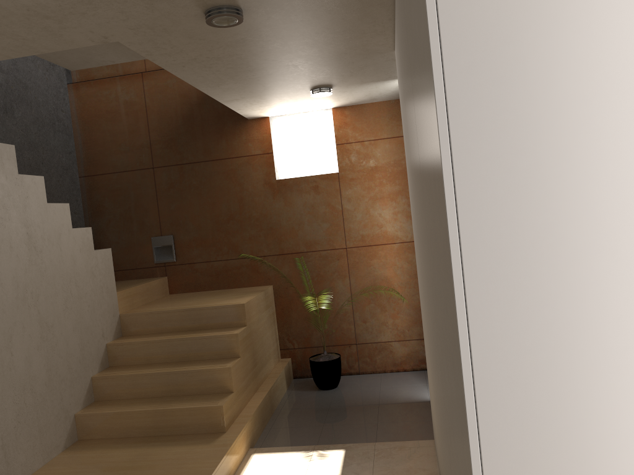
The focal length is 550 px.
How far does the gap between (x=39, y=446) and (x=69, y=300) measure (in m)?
0.95

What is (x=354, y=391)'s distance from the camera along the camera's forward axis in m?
4.74

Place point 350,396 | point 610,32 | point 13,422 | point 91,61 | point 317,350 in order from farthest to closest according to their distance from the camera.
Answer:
point 317,350
point 350,396
point 91,61
point 13,422
point 610,32

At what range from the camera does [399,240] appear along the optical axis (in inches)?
200

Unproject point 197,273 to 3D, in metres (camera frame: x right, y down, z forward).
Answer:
(-1.17, 0.35, 5.38)

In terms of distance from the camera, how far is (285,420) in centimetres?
424

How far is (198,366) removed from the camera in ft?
12.9

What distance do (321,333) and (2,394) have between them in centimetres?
281

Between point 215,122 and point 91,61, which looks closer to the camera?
point 91,61

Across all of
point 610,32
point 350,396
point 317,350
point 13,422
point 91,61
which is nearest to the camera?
point 610,32

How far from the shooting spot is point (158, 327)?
440 cm

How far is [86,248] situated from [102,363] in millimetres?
878

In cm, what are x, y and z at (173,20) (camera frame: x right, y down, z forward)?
(-67, -101, 256)

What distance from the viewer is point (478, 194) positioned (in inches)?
43.3

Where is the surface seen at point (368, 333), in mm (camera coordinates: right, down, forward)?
(487, 902, 5176)

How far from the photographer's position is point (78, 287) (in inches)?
154

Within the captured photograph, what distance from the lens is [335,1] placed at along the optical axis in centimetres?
254

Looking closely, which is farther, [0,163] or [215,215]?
[215,215]

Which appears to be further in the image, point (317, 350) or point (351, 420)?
point (317, 350)

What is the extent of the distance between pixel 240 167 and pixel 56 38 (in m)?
2.70

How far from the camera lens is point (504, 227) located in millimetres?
1096

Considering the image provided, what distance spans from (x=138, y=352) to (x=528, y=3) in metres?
3.81

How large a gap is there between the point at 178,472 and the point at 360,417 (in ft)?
5.03
